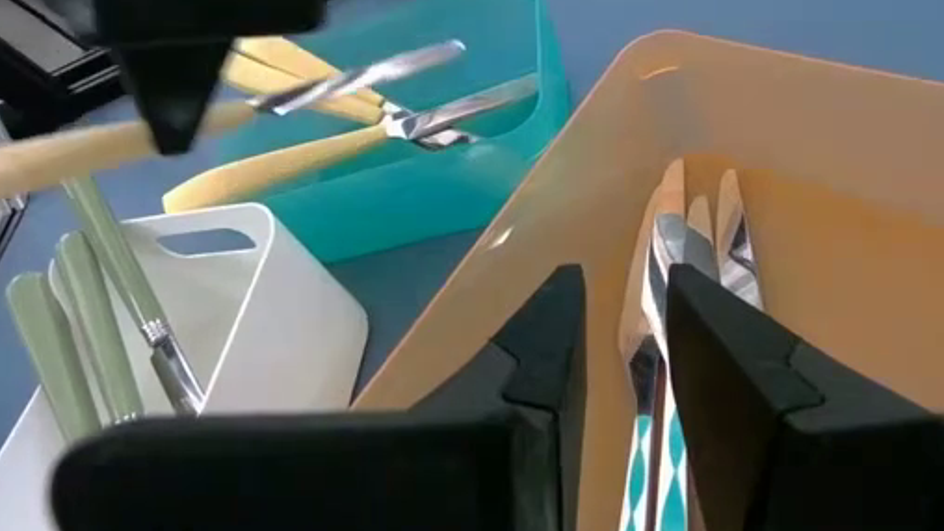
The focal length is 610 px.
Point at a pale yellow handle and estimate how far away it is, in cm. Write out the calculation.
Location: (233, 181)
Edge pixels: (164, 204), (384, 131)
Span in the image = √((384 - 164)² + (204 - 131)²) = 232 px
True span ≈ 10.7 cm
Distance = focal length · true span / span in the image = 610 · 10.7 / 232 = 28.1 cm
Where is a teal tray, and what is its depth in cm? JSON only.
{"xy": [402, 195], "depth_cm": 29.1}
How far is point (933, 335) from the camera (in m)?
0.212
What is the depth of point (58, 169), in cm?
21.9
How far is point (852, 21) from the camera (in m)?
0.311
